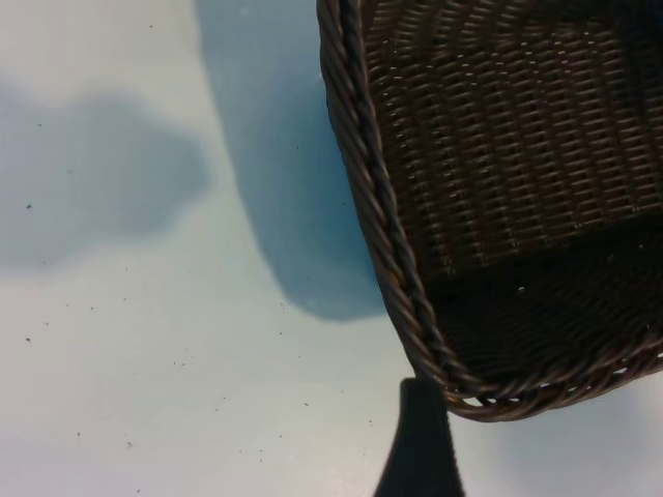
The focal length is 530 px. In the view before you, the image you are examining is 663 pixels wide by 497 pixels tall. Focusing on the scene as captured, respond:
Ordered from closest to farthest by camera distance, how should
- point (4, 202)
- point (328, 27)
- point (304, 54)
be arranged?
point (328, 27)
point (4, 202)
point (304, 54)

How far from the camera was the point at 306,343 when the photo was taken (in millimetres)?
310

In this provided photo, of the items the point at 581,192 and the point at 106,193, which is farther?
the point at 581,192

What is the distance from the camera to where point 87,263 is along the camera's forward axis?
282mm

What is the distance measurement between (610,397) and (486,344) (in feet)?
0.546

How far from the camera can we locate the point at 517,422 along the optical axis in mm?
341

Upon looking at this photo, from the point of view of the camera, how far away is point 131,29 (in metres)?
0.303

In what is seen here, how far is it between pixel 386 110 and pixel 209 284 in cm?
14.6

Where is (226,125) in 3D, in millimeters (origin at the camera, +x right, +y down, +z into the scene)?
(-65, -63, 312)

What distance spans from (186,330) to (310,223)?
0.092m

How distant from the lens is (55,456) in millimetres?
266

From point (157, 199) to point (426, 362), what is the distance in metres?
0.172

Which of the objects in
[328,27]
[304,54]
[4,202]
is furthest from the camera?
[304,54]

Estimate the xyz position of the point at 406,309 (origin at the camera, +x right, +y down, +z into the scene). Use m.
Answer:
(0.028, 0.030, 0.219)

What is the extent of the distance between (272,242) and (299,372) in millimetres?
76

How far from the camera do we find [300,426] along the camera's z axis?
302 millimetres

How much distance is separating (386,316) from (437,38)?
0.555 ft

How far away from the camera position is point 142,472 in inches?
10.88

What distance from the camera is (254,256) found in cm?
30.7

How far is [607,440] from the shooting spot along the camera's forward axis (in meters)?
0.360

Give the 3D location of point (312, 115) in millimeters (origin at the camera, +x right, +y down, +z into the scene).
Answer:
(-16, -73, 329)
